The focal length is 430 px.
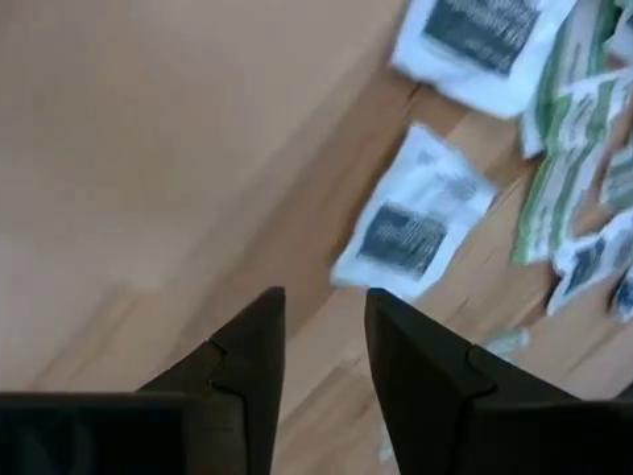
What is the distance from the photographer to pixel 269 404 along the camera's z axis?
0.261 feet

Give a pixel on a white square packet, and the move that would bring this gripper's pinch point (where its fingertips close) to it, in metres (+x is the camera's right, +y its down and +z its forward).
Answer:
(404, 227), offset (0.028, -0.024, 0.047)

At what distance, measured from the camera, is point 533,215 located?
0.624ft

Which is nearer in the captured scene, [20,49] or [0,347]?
[20,49]

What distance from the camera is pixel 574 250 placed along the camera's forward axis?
0.713 feet

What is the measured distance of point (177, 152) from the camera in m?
0.107

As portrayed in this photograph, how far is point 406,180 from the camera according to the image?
0.480ft

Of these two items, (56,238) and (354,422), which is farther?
(354,422)

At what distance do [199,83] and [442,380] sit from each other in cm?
8.4

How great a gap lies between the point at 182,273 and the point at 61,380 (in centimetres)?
4.9

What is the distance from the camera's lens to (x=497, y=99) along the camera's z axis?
145mm

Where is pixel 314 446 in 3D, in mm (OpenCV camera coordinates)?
(-1, 100, 202)

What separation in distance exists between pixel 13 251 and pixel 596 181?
223 millimetres

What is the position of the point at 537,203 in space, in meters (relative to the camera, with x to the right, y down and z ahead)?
(0.093, -0.014, 0.187)

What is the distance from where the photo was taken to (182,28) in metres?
0.095

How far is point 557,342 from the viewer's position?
266 mm

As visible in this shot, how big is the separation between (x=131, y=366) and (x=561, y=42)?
17.6cm

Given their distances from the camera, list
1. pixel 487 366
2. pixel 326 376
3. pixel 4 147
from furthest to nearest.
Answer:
1. pixel 326 376
2. pixel 4 147
3. pixel 487 366
